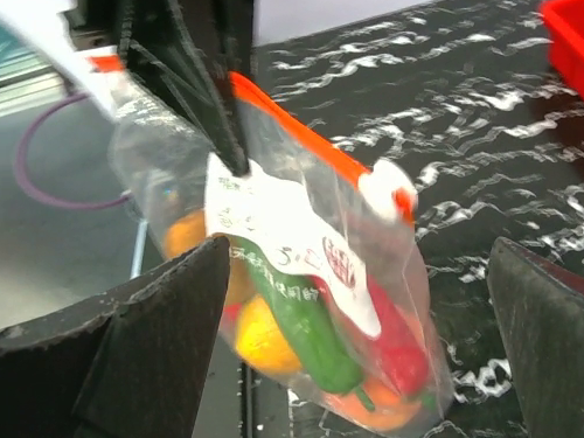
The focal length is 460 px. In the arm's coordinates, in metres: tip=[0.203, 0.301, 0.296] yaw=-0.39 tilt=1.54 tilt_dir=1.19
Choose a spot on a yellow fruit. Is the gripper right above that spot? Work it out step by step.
Yellow fruit: pixel (255, 339)
Going straight down, the gripper lands at: (378, 313)
Error right in the image ≈ -0.090 m
Error up in the image ≈ 0.024 m (measured parallel to the ground, though from here the point appears below the landing spot)
Image right, in the arm's axes = (cos(yaw), sin(yaw)) = (cos(-0.39), sin(-0.39)) = (0.925, -0.380)
Image up, in the arm's axes = (-sin(yaw), cos(yaw)) = (0.380, 0.925)
Move = error right · image right + error up · image up = -0.090 · (0.925, -0.380) + 0.024 · (0.380, 0.925) = (-0.074, 0.056) m
New position = tip + move = (0.203, 0.301) + (-0.074, 0.056) = (0.129, 0.357) m
Distance to move = √((-0.074)² + 0.056²) = 0.093 m
Lined up (within 0.02 m)? 0.093 ≥ 0.02, so no
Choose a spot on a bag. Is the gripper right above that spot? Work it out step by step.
Bag: pixel (331, 286)
Going straight down, the gripper lands at: (378, 313)
Error right in the image ≈ -0.021 m
Error up in the image ≈ 0.014 m
Image right, in the arm's axes = (cos(yaw), sin(yaw)) = (cos(-0.39), sin(-0.39)) = (0.925, -0.380)
Image up, in the arm's axes = (-sin(yaw), cos(yaw)) = (0.380, 0.925)
Move = error right · image right + error up · image up = -0.021 · (0.925, -0.380) + 0.014 · (0.380, 0.925) = (-0.014, 0.021) m
New position = tip + move = (0.203, 0.301) + (-0.014, 0.021) = (0.189, 0.322) m
Distance to move = √((-0.014)² + 0.021²) = 0.025 m
Lined up (within 0.02 m)? 0.025 ≥ 0.02, so no
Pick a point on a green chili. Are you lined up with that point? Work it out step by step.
Green chili: pixel (301, 339)
Going straight down, the gripper lands at: (378, 313)
Error right in the image ≈ -0.048 m
Error up in the image ≈ 0.009 m (measured parallel to the ground, though from here the point appears below the landing spot)
Image right, in the arm's axes = (cos(yaw), sin(yaw)) = (cos(-0.39), sin(-0.39)) = (0.925, -0.380)
Image up, in the arm's axes = (-sin(yaw), cos(yaw)) = (0.380, 0.925)
Move = error right · image right + error up · image up = -0.048 · (0.925, -0.380) + 0.009 · (0.380, 0.925) = (-0.041, 0.027) m
New position = tip + move = (0.203, 0.301) + (-0.041, 0.027) = (0.162, 0.328) m
Distance to move = √((-0.041)² + 0.027²) = 0.049 m
Lined up (within 0.02 m)? 0.049 ≥ 0.02, so no
